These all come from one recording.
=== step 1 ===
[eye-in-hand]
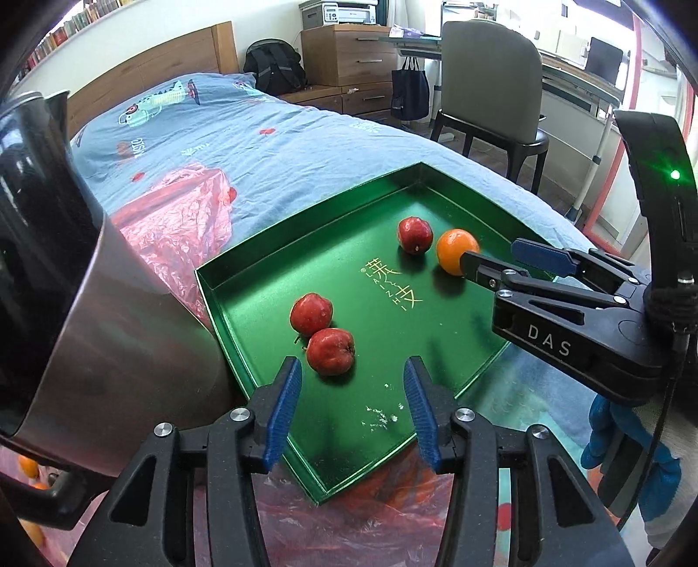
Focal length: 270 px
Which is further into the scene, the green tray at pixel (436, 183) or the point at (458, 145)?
The point at (458, 145).
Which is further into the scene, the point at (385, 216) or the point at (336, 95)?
The point at (336, 95).
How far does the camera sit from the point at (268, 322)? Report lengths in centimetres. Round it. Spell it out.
Twenty-two centimetres.
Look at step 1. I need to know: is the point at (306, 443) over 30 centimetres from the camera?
No.
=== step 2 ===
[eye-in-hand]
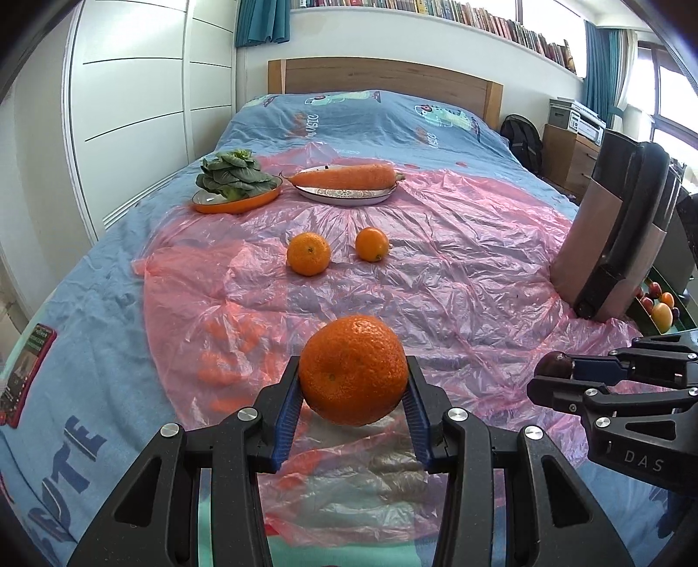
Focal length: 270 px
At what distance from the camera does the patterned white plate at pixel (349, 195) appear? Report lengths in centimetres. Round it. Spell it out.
Forty-two centimetres.
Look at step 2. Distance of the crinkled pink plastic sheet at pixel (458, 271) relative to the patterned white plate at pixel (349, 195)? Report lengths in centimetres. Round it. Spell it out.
Twenty-three centimetres.
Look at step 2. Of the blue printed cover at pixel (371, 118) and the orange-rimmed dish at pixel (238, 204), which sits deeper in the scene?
The blue printed cover.
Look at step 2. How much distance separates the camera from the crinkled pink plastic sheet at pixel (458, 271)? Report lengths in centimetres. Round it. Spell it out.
Twenty-eight centimetres.
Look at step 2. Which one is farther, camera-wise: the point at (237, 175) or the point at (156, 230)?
The point at (237, 175).
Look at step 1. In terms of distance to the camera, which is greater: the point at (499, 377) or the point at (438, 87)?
The point at (438, 87).
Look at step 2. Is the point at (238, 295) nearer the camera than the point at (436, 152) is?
Yes.
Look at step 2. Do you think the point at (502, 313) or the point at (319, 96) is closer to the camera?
The point at (502, 313).
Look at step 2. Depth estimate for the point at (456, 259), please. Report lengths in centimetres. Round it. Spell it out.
Twenty-nine centimetres.
